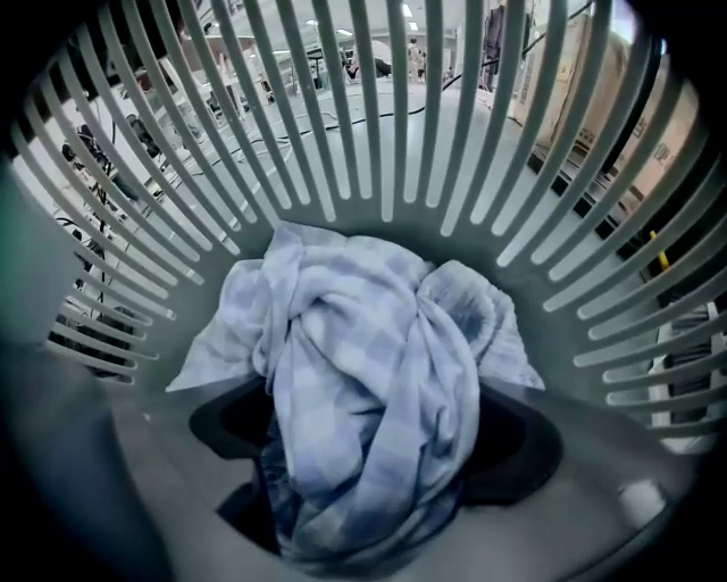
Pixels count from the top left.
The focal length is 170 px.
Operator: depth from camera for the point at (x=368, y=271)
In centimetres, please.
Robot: It's 8.6 cm away.
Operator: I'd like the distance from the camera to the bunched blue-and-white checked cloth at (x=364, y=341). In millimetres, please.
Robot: Around 72 mm.
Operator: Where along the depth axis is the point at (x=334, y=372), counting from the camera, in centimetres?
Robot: About 6.9 cm from the camera.
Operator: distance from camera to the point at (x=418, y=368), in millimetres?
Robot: That's 68 mm.
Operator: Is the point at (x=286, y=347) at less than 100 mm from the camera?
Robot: yep
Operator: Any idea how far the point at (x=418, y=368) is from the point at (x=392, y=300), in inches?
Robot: approx 1.3 in
